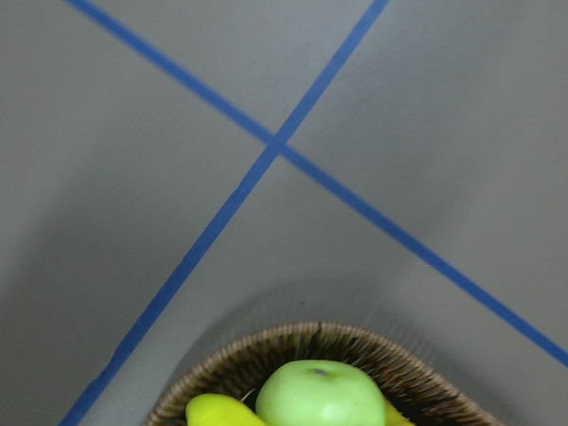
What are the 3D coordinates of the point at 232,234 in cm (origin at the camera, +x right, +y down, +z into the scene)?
(-3.6, 1.5, 30.2)

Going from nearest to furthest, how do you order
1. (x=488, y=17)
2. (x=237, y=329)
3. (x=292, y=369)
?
(x=292, y=369)
(x=237, y=329)
(x=488, y=17)

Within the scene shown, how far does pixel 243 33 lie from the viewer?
1.025 ft

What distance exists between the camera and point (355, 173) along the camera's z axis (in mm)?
318

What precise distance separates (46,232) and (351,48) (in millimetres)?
247

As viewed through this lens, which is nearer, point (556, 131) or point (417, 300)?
point (417, 300)

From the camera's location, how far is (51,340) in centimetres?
28.0

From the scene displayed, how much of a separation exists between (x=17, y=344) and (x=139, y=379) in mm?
79

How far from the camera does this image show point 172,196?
29.7cm

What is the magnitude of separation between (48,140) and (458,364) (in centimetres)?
32.6

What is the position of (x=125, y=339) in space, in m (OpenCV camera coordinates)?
(-0.104, 0.083, 0.287)

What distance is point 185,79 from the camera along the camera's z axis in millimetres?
304

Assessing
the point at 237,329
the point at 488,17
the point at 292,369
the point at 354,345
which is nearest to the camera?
the point at 292,369

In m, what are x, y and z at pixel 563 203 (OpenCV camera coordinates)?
(0.222, -0.008, 0.343)

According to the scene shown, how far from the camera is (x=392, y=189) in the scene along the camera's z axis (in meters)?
0.32

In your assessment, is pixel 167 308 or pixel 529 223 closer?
pixel 167 308

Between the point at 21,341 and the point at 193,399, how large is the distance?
4.73 inches

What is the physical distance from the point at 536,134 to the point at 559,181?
0.04m

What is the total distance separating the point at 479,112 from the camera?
33.7 cm

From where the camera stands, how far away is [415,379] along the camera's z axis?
27.4 centimetres

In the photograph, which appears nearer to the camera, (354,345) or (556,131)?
(354,345)

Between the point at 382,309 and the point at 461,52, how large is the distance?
8.12 inches

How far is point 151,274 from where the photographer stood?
29.2 centimetres
